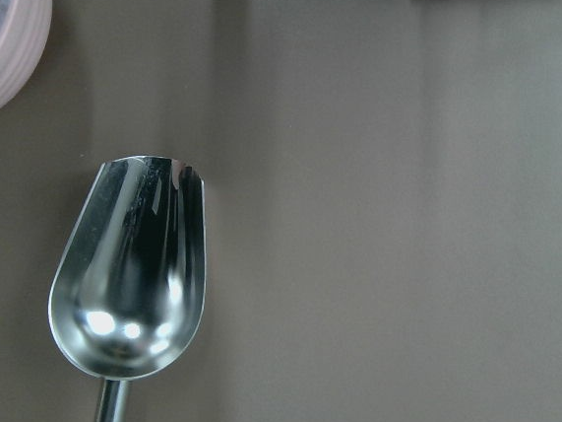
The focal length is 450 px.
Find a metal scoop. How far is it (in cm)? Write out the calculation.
Pixel: (125, 310)
Edges: (54, 281), (194, 330)
Size in pixels = √((194 − 54)² + (330 − 281)²) = 148 px
True size ≈ 9.6 cm
Distance = focal length × true size ÷ size in pixels = 450 × 9.6 ÷ 148 = 29.2 cm
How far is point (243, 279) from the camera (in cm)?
33.4
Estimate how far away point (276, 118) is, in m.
0.330
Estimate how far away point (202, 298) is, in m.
0.303
